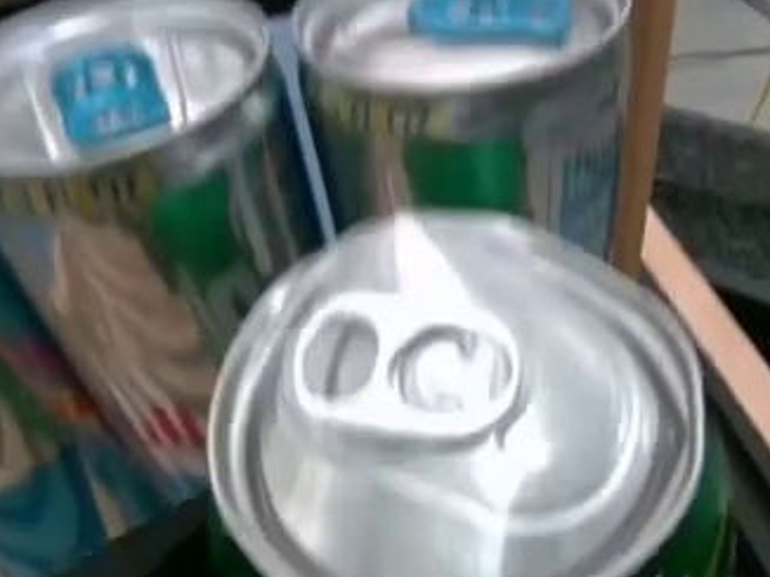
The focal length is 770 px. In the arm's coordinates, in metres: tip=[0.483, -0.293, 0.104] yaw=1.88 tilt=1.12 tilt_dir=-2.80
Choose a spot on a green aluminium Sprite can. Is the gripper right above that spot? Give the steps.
Green aluminium Sprite can: at (471, 552)
Spot straight below the gripper: (518, 529)
Error right in the picture ≈ -0.005 m
Error up in the picture ≈ -0.020 m
Picture right, in the arm's axes = (cos(yaw), sin(yaw)) = (cos(1.88), sin(1.88)) = (-0.304, 0.953)
Picture up, in the arm's axes = (-sin(yaw), cos(yaw)) = (-0.953, -0.304)
Move = error right × picture right + error up × picture up = -0.005 × (-0.304, 0.953) + (-0.020) × (-0.953, -0.304) = (0.021, 0.001) m
New position = tip + move = (0.483, -0.293) + (0.021, 0.001) = (0.504, -0.292) m
Length of the move = √(0.021² + 0.001²) = 0.021 m
Lined up (within 0.02 m)? 0.021 ≥ 0.02, so no
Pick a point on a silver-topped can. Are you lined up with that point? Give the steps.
Silver-topped can: at (109, 131)
Spot straight below the gripper: (518, 529)
Error right in the picture ≈ -0.052 m
Error up in the picture ≈ 0.034 m
Picture right, in the arm's axes = (cos(yaw), sin(yaw)) = (cos(1.88), sin(1.88)) = (-0.304, 0.953)
Picture up, in the arm's axes = (-sin(yaw), cos(yaw)) = (-0.953, -0.304)
Move = error right × picture right + error up × picture up = -0.052 × (-0.304, 0.953) + 0.034 × (-0.953, -0.304) = (-0.017, -0.060) m
New position = tip + move = (0.483, -0.293) + (-0.017, -0.060) = (0.466, -0.353) m
Length of the move = √((-0.017)² + (-0.060)²) = 0.062 m
Lined up (within 0.02 m)? 0.062 ≥ 0.02, so no
